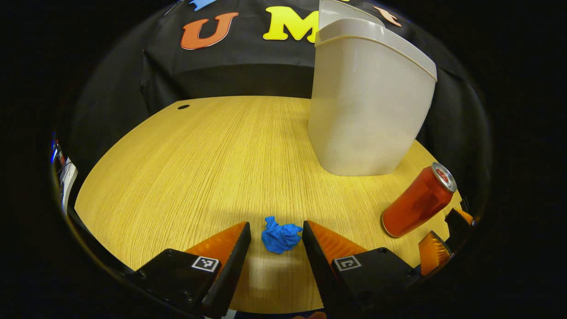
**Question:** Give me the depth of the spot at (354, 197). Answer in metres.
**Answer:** 0.189 m

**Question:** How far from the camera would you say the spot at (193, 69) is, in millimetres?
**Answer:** 479 mm

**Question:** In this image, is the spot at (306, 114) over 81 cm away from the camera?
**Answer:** no

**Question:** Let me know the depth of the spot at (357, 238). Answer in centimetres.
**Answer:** 13.6 cm

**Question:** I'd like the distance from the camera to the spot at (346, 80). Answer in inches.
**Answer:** 5.2 in

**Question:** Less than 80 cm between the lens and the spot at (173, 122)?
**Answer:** yes

